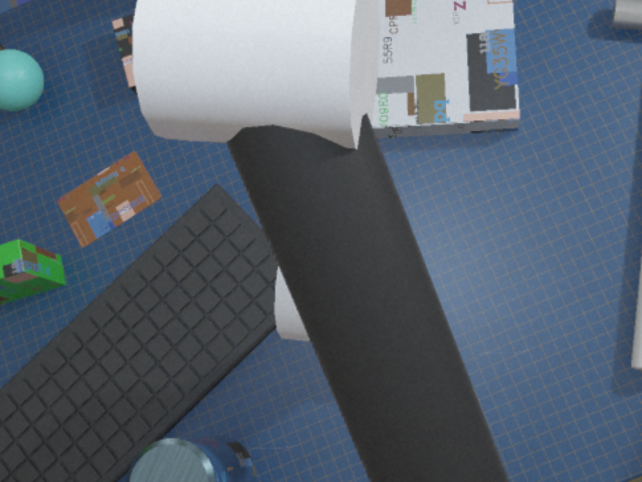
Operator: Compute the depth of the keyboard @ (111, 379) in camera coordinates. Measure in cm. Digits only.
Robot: 74.8
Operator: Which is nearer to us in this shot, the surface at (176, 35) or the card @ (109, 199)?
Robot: surface at (176, 35)
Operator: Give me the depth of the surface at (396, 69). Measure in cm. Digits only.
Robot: 74.4
